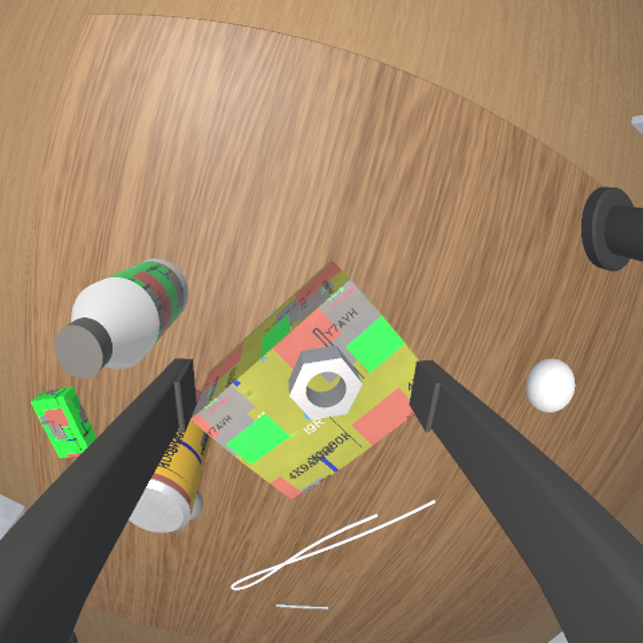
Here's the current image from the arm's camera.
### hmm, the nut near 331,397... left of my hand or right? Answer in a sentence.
To grasp the nut near 331,397, the jaws have to slide right.

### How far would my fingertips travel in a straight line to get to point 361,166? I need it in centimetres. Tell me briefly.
Point 361,166 is located 21.2 centimetres from the end effector's fingertips.

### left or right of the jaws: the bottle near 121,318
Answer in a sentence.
Horizontally, the bottle near 121,318 is offset from the gripper to the left.

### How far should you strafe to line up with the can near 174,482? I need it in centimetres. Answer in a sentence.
Centering the tool tip on the can near 174,482 calls for a sideways translation of 7.5 centimetres to the left.

